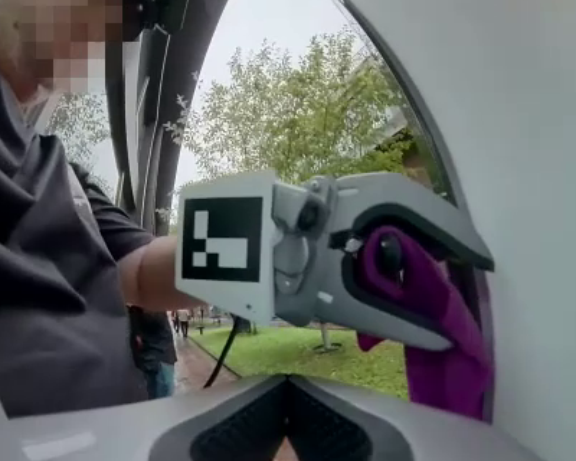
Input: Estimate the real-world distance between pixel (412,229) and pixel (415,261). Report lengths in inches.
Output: 0.8 in
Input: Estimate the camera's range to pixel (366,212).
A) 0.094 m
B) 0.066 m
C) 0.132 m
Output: C
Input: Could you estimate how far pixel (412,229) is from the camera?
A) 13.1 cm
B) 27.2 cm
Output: A
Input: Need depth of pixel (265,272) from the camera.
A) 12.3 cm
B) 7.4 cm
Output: A
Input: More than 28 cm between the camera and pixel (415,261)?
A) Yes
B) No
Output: B
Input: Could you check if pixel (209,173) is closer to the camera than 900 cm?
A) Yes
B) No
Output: A
